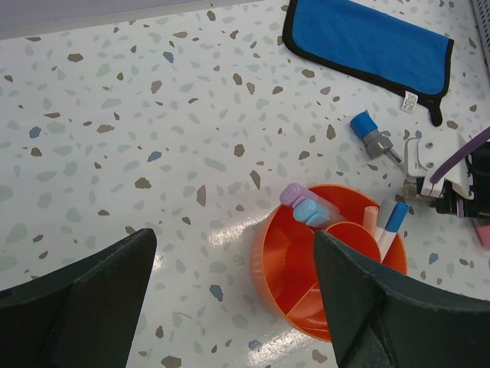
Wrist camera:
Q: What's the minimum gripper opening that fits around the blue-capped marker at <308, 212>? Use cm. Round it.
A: roughly 2 cm
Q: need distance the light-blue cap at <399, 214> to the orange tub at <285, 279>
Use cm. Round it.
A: About 14 cm.
